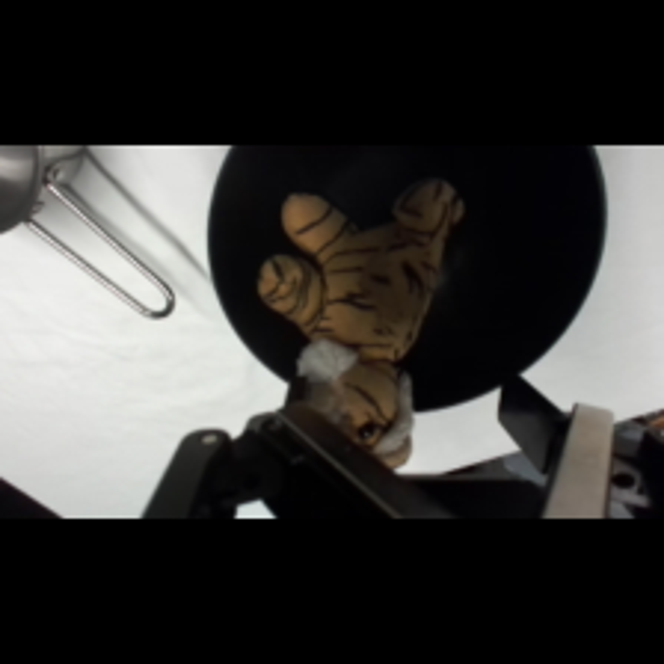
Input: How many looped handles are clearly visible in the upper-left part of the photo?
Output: One handle
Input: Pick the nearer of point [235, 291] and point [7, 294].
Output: point [235, 291]
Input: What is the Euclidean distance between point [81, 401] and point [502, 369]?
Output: 13.8 inches
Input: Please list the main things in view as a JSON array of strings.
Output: ["brown plush toy", "round black pan or bowl", "metal pot with a looped handle", "white surface", "black gripper"]
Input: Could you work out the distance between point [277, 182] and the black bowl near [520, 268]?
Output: 5.4 inches
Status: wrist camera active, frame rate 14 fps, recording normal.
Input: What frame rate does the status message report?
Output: The reported frame rate is 14 fps.
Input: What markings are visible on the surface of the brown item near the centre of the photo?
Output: It is marked with dark stripes.
